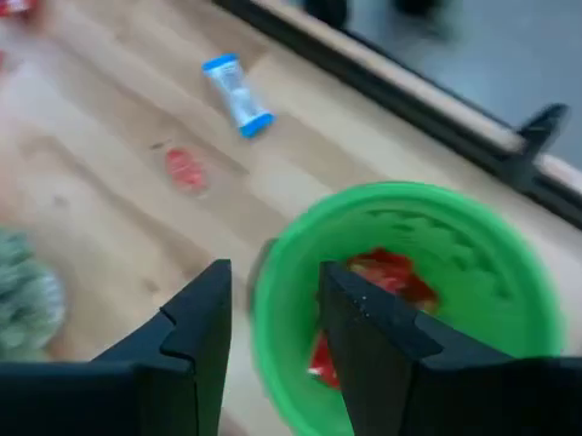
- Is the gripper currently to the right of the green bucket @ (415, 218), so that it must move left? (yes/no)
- No
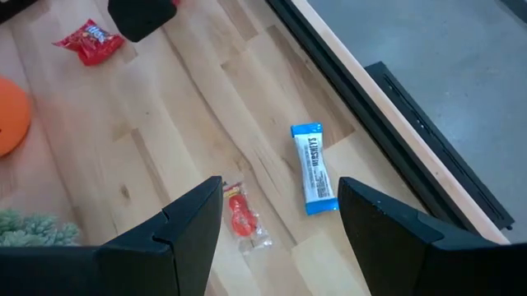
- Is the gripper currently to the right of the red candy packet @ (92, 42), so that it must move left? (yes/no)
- Yes
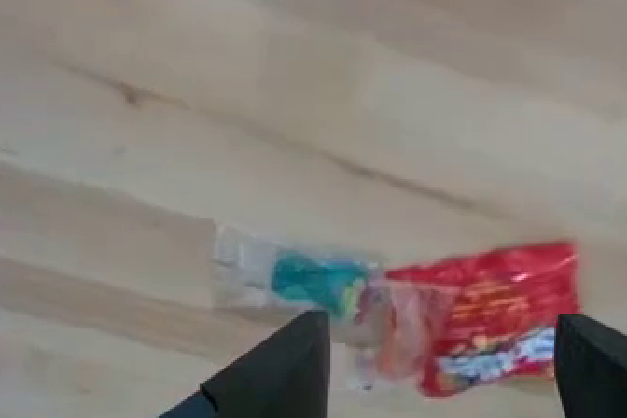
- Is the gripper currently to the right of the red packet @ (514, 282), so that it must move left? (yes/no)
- No
